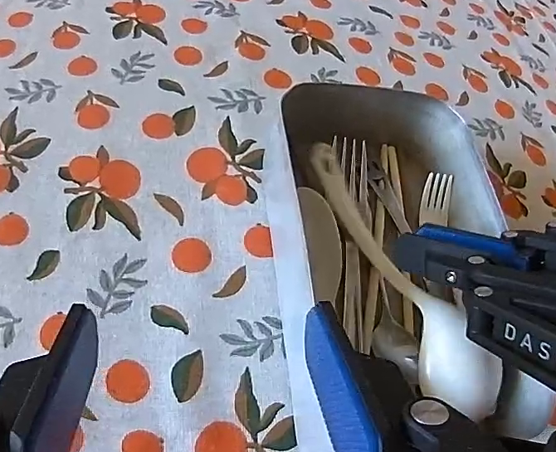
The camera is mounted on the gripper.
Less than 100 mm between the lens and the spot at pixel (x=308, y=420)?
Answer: No
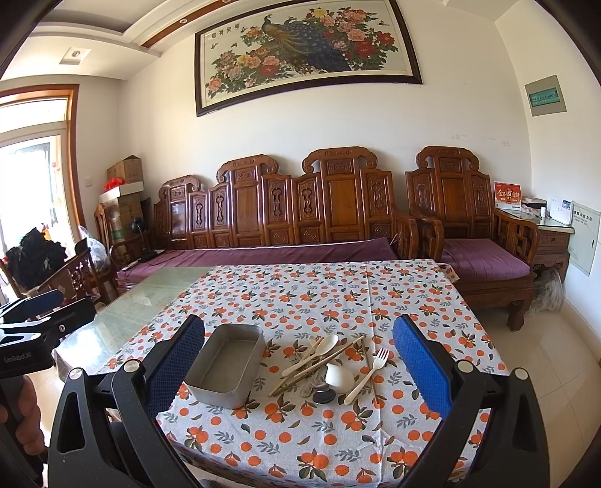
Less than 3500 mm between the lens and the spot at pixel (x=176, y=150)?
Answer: Yes
